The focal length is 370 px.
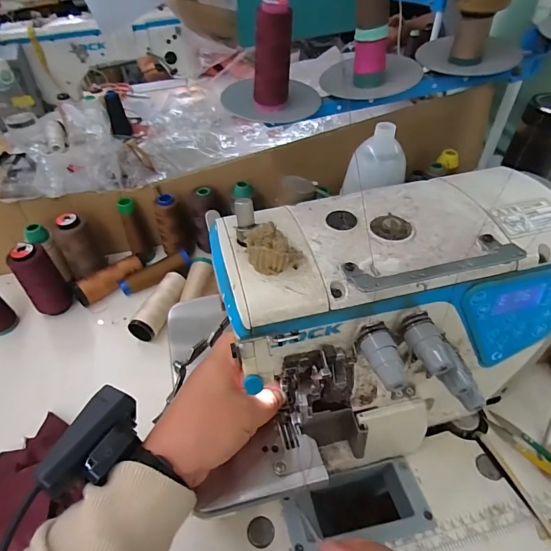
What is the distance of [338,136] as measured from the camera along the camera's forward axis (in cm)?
60.3

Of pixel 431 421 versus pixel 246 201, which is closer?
pixel 246 201

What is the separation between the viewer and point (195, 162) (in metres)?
0.72

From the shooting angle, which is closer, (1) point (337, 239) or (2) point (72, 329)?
(1) point (337, 239)

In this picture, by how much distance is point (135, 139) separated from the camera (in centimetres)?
84.2

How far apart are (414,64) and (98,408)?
0.52 m

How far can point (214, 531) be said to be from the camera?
0.35m

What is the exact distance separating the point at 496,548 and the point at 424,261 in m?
0.28

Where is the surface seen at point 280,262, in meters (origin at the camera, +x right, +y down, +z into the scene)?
(0.003, -0.009, 0.249)

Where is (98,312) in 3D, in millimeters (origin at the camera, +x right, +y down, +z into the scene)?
(-264, 55, 542)

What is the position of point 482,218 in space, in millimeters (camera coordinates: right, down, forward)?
(155, -43, 293)

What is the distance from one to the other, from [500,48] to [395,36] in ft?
2.47

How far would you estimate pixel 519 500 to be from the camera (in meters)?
0.38

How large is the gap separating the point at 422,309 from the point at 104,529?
0.794 feet

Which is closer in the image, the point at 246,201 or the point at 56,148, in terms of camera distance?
the point at 246,201

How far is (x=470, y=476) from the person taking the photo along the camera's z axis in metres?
0.39

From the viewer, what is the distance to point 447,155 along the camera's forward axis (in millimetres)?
615

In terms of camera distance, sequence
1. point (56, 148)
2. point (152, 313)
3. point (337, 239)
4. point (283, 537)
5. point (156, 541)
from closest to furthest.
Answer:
point (156, 541) < point (337, 239) < point (283, 537) < point (152, 313) < point (56, 148)

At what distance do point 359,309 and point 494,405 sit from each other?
0.29 meters

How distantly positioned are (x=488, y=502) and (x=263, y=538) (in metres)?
0.22

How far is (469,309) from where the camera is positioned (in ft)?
0.95

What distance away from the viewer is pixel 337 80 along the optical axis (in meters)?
0.50

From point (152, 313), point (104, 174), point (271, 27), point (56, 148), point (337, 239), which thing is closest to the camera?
point (337, 239)
